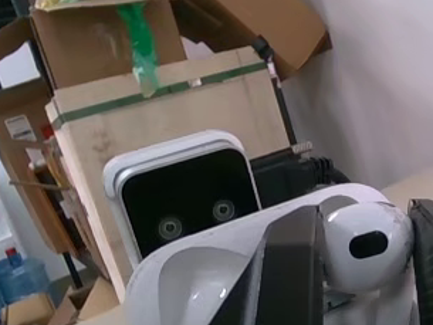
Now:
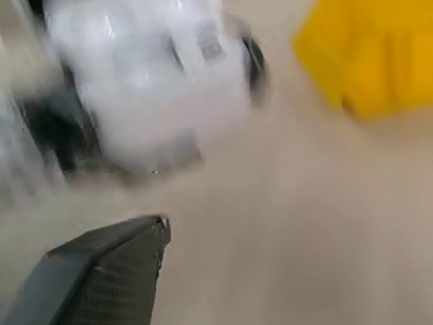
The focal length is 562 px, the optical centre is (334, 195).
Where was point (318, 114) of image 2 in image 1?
out of view
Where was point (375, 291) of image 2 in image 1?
out of view
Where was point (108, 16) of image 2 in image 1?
hidden
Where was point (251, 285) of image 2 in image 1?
out of view
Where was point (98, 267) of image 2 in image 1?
on the gripper
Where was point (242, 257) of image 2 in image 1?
out of view
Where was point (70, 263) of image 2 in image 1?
on the gripper
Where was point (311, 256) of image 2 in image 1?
out of view
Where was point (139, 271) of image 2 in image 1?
on the gripper
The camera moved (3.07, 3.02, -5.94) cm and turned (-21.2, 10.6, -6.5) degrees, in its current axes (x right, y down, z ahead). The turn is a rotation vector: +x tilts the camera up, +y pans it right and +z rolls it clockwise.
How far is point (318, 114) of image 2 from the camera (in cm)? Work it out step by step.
Match in image 1: out of view, so can't triangulate
Estimated depth ≈ 46.2 cm
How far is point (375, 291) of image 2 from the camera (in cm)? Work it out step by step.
Match in image 1: out of view, so can't triangulate
Estimated depth ≈ 29.2 cm
